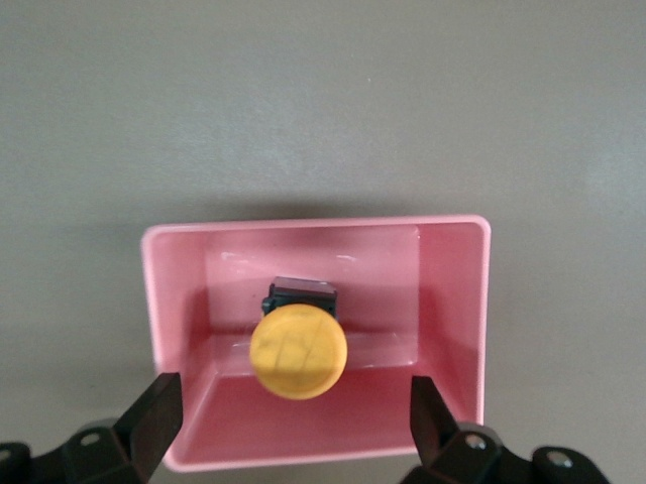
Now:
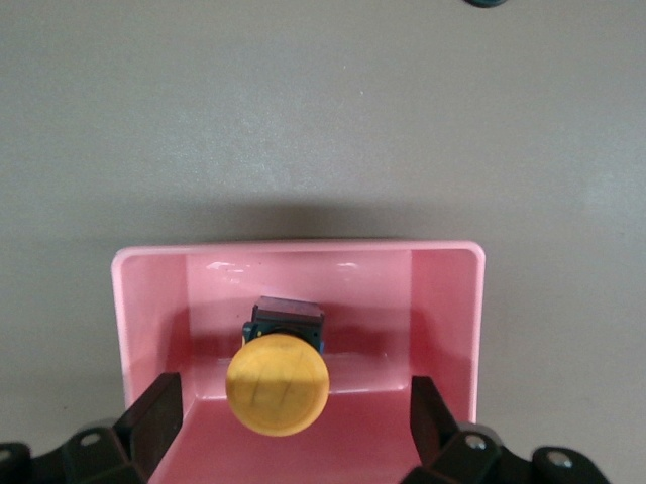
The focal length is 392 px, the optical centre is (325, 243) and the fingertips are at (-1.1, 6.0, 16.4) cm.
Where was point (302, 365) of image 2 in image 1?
[321, 332]
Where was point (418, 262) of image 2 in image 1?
[425, 239]
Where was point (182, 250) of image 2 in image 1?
[205, 228]
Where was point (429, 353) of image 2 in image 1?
[438, 328]
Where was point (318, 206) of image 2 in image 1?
[329, 189]
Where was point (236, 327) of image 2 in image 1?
[253, 306]
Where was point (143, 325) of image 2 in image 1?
[170, 300]
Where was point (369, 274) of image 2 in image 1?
[379, 253]
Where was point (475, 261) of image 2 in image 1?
[482, 235]
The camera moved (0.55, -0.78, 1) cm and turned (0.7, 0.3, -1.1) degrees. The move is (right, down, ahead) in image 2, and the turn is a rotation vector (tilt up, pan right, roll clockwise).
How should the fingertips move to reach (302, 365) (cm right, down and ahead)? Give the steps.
In image 1: (321, 332)
Lens distortion: small
Corrected for the turn = (321, 332) rotated by (-0.7, -0.3, 1.1) degrees = (317, 337)
Shift in y = 337 - 365 = -28 px
Pixels from centre = 337 - 243 = 94 px
Depth = (focal length * move down - pixels from centre * move ahead) / shift = (392 * (-0.78) - 94 * 1) / (-28) = (-305.76 - 94) / (-28) = -399.76 / (-28) = 14.3 cm
Right of the camera = (x - centre x) * depth / focal length = (302 - 325) * 14.3 / 392 = -0.8 cm
Down from the camera = (y - centre y) * depth / focal length = (365 - 243) * 14.3 / 392 = 4.5 cm
From the fingertips = (right, down, depth) - fingertips = (-0.8, 4.5, 14.3) - (-1.1, 6.0, 16.4) = (0.3, -1.5, -2.1) cm
If I closed now, would that point be between the fingertips? maybe
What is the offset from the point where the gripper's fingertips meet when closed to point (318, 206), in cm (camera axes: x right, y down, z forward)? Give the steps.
In image 1: (329, 189)
Lens distortion: small
Corrected for the turn = (329, 189) rotated by (-0.7, -0.3, 1.1) degrees = (328, 194)
Shift in y = 194 - 206 = -12 px
Pixels from centre = 194 - 243 = -49 px
Depth = (focal length * move down - pixels from centre * move ahead) / shift = (392 * (-0.78) - (-49) * 1) / (-12) = (-305.76 - (-49)) / (-12) = -256.76 / (-12) = 21.4 cm
Right of the camera = (x - centre x) * depth / focal length = (318 - 325) * 21.4 / 392 = -0.4 cm
Down from the camera = (y - centre y) * depth / focal length = (206 - 243) * 21.4 / 392 = -2.0 cm
From the fingertips = (right, down, depth) - fingertips = (-0.4, -2.0, 21.4) - (-1.1, 6.0, 16.4) = (0.7, -8.0, 5.0) cm
If I closed now, would that point be between the fingertips? no
